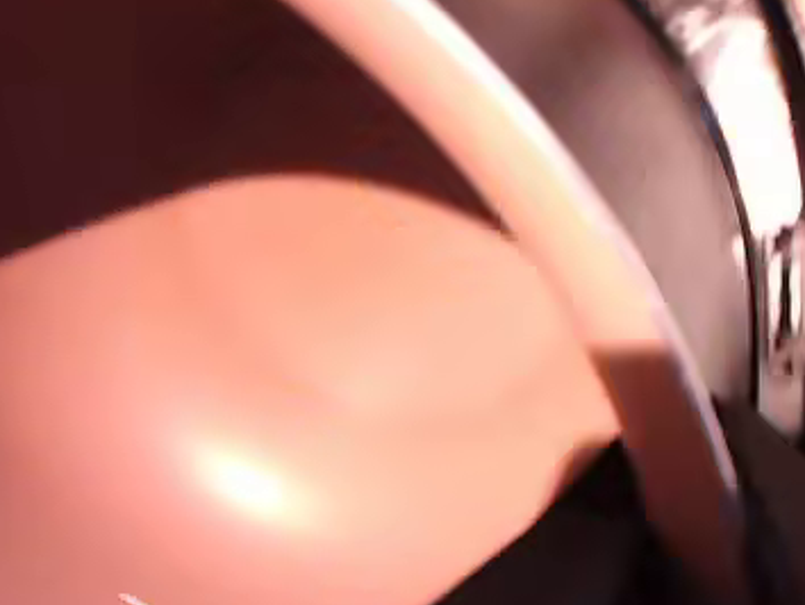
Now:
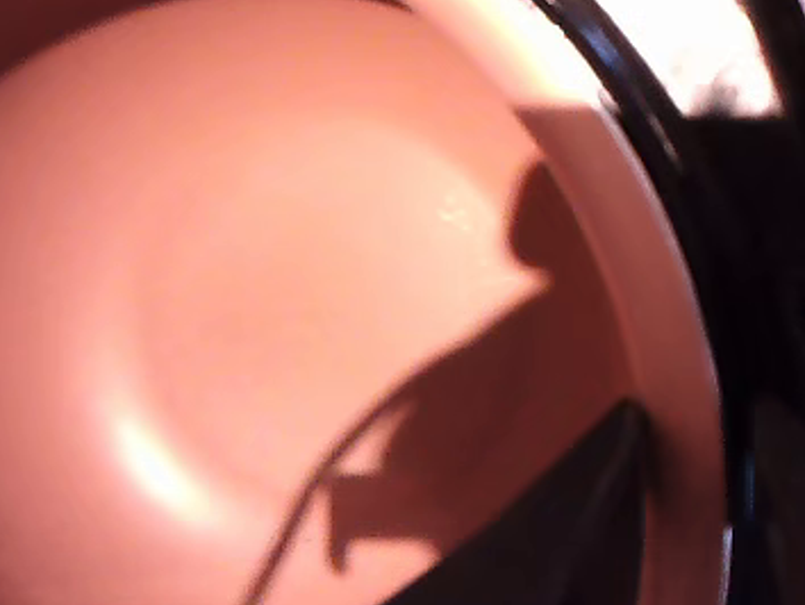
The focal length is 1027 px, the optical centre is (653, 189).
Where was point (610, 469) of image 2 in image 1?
on the gripper
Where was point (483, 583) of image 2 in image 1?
on the gripper
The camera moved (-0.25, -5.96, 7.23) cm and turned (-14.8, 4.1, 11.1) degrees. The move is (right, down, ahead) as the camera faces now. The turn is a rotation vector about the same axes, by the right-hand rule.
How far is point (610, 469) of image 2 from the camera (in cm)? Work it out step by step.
Same point in image 1: it moves with the camera, so can't triangulate
Estimated depth ≈ 10.9 cm
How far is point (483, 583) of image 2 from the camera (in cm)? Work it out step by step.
Same point in image 1: it moves with the camera, so can't triangulate
Estimated depth ≈ 8.7 cm
